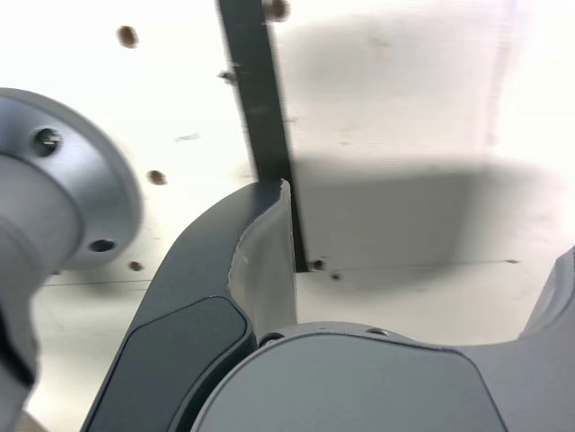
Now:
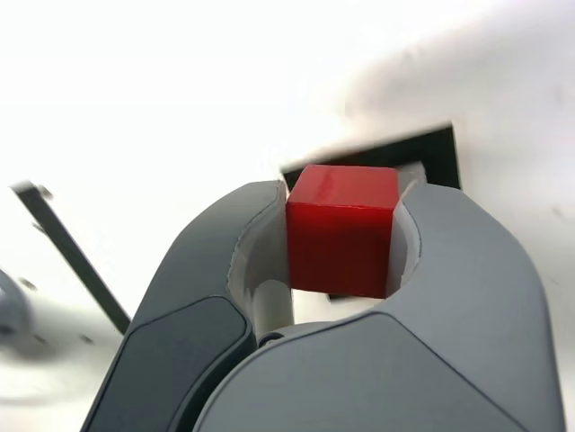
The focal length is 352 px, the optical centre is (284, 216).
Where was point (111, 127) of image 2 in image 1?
out of view
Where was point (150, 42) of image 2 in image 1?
out of view
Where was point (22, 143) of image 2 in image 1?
out of view
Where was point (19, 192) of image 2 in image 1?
out of view
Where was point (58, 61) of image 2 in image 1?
out of view
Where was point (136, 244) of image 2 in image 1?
[391, 121]
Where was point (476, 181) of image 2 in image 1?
out of view
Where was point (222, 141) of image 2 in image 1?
out of view
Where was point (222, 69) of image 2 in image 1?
out of view
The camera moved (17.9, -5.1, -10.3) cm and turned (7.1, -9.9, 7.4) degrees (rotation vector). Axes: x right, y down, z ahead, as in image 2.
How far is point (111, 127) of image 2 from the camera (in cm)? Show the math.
In image 1: out of view, so can't triangulate
Depth ≈ 21.5 cm
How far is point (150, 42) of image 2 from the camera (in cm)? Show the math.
In image 1: out of view, so can't triangulate
Depth ≈ 18.8 cm
